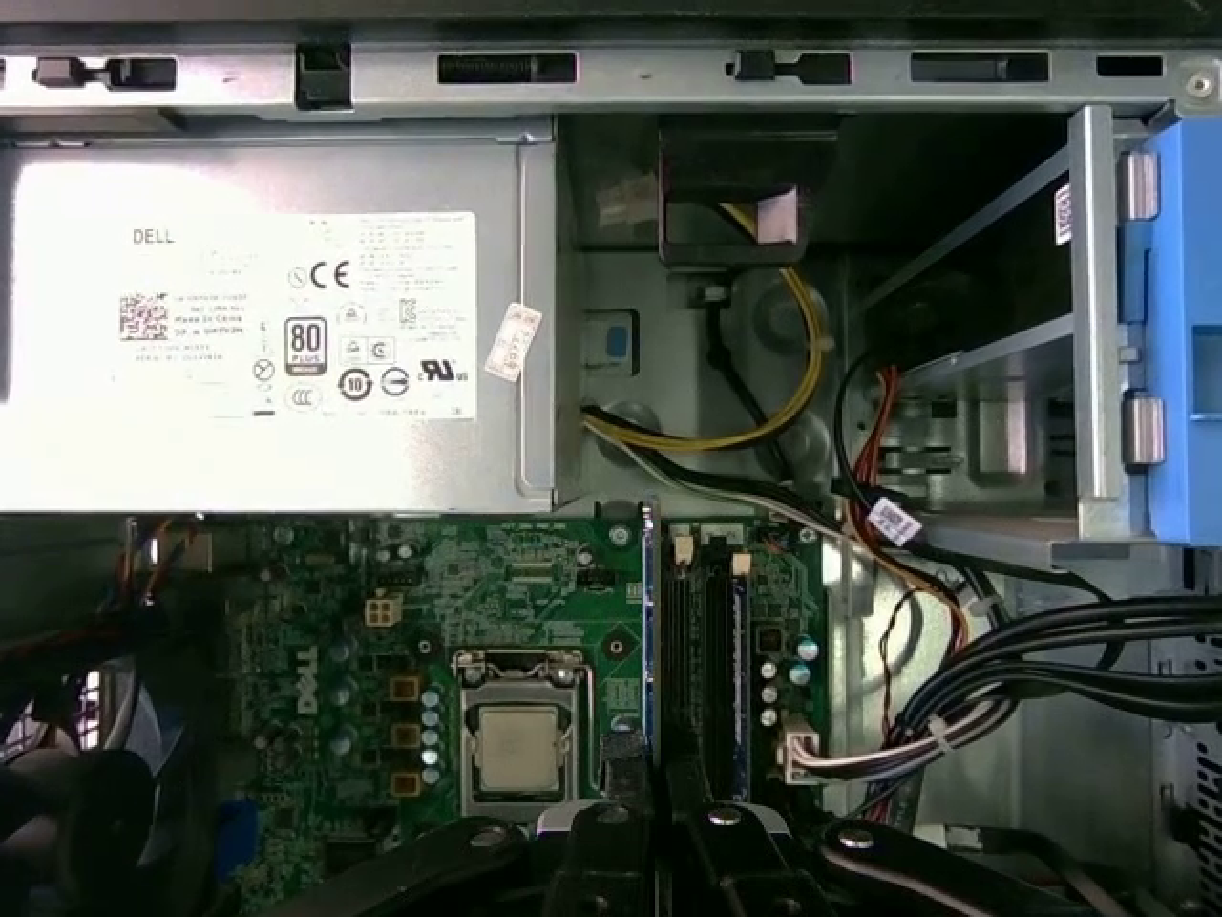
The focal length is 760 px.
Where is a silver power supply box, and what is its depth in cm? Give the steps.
Position in the image: (260, 323)
Edges: (289, 134), (289, 511)
Size in the image = 511 - 134 = 377 px
True size ~ 7.8 cm
Depth = focal length * true size / size in the image = 760 * 7.8 / 377 = 15.7 cm
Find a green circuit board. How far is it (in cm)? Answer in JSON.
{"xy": [354, 619], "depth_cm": 29.1}
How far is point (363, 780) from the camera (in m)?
0.293
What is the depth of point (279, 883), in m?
0.293
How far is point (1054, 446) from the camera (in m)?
0.298
